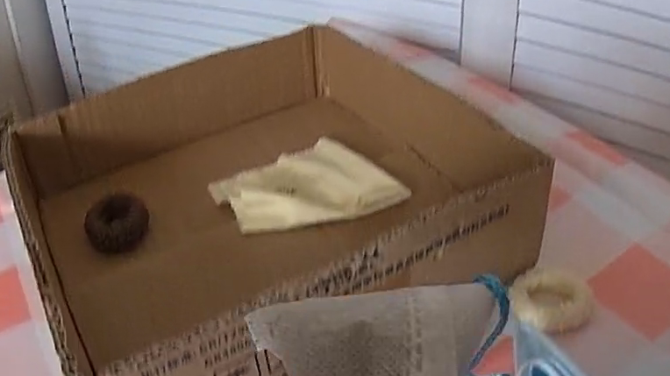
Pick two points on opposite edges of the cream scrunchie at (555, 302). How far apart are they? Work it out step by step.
Real size: about 4.6 cm
Edges: (514, 281), (589, 319)
Size in the image = sqrt((589 - 514)^2 + (319 - 281)^2) = 84 px
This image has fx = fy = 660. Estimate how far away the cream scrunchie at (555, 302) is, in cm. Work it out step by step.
Depth = focal length * real size / size in the image = 660 * 4.6 / 84 = 36.1 cm
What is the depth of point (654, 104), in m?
0.51
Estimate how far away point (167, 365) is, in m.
0.24
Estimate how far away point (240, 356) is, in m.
0.26
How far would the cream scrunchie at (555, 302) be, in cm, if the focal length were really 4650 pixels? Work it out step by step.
Depth = focal length * real size / size in the image = 4650 * 4.6 / 84 = 254.6 cm
